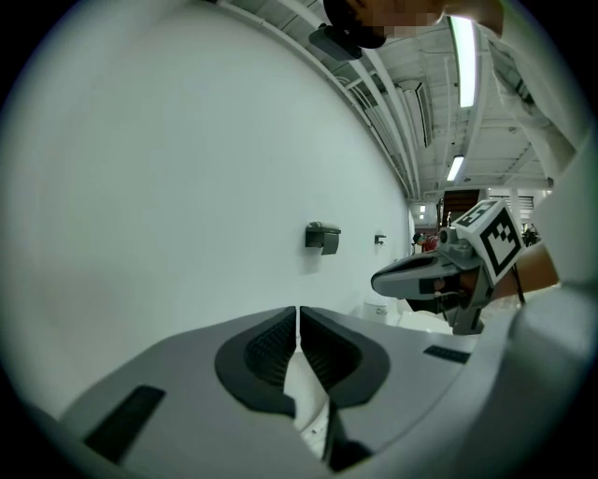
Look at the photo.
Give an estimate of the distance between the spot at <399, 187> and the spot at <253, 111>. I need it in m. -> I'd say 3.593 m.
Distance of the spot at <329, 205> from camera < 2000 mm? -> Yep.
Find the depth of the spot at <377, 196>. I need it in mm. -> I'd say 1508 mm.
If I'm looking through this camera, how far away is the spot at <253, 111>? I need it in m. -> Somewhere near 0.477 m.
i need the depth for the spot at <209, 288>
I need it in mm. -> 405 mm or so.
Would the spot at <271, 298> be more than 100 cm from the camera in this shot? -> Nope.
